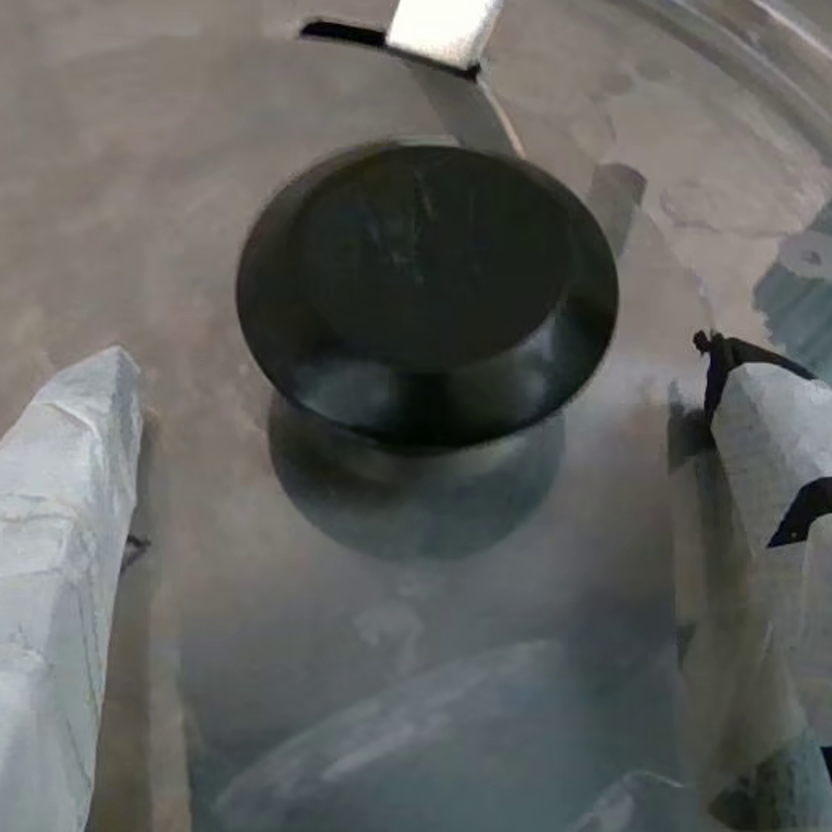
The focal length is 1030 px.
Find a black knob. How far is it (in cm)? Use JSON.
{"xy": [426, 266], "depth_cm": 11.5}
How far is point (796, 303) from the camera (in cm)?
13.7
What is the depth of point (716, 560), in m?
0.122
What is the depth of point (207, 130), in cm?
15.8
